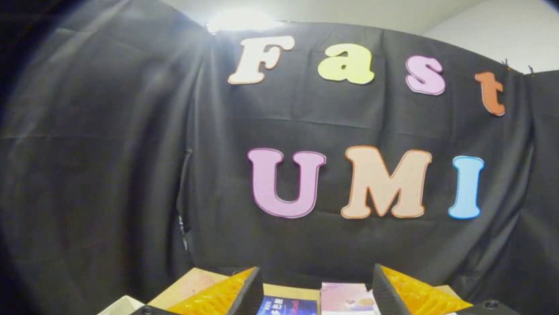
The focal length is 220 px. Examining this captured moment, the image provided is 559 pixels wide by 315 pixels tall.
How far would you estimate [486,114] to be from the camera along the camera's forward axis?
70.0 cm

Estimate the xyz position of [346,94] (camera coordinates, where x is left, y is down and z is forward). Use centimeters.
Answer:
(-27.0, -31.1, 86.7)

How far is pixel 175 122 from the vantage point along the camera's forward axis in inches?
37.50

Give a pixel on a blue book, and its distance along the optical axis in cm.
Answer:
[286, 314], 50.6 cm

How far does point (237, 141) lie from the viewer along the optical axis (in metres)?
0.949

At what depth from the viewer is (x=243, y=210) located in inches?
35.76

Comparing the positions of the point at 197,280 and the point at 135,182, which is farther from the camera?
the point at 135,182

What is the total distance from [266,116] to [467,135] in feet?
2.982

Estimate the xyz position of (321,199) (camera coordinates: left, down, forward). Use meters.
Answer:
(-0.160, 0.185, 0.839)

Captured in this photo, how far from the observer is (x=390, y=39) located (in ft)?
2.827

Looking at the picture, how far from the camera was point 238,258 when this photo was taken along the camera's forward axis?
2.924 ft

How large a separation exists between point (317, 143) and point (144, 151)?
0.742 m

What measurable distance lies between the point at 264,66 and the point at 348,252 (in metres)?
1.022

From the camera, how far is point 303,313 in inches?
19.99

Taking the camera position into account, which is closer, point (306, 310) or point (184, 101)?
point (306, 310)

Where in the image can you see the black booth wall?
(89, 158)

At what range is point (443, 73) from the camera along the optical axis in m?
0.778

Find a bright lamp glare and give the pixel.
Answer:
[239, 20]

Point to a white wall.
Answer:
[525, 37]

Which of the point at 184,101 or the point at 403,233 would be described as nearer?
the point at 403,233

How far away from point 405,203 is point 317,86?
67.3 cm
